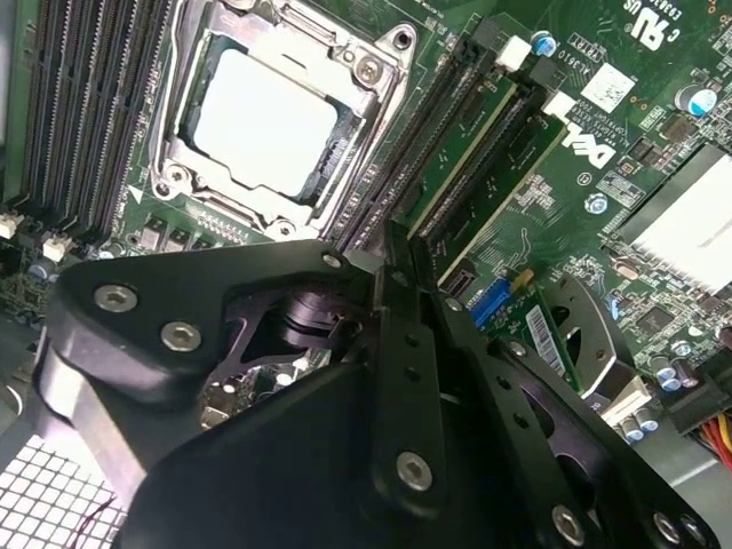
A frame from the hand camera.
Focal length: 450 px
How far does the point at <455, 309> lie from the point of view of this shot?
Around 12.5 cm
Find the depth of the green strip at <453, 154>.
Around 15.6 cm
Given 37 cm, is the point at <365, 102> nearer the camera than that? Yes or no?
Yes
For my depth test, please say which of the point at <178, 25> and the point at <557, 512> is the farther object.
The point at <178, 25>
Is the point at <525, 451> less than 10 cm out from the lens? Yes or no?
Yes
